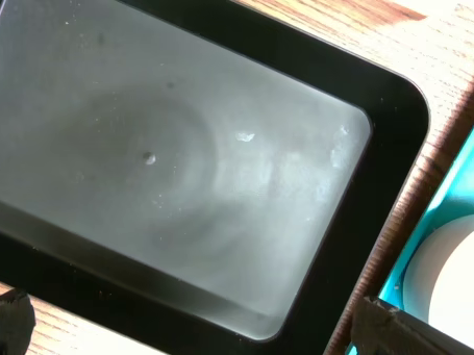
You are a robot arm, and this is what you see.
<question>I need the approach-axis distance from the fingertips to the black tray at (401, 115).
(A) 0.12 metres
(B) 0.06 metres
(C) 0.25 metres
(D) 0.53 metres</question>
<answer>A</answer>
<question>Relative to my fingertips, how far to the side is the black tray at (401, 115)?
(A) right: 0.12 metres
(B) left: 0.12 metres</question>
<answer>A</answer>
